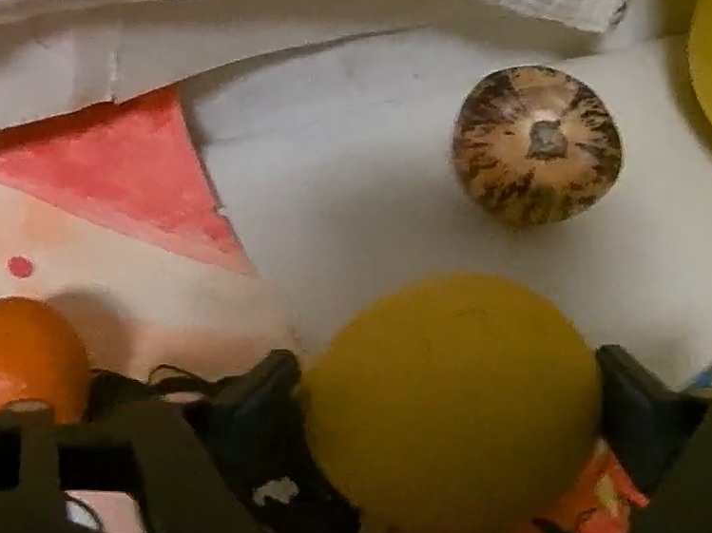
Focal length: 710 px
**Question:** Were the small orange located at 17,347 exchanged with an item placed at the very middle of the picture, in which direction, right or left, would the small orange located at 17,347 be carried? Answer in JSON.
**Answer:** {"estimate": "right"}

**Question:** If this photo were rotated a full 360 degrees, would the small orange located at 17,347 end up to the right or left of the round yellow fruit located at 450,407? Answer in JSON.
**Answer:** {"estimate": "left"}

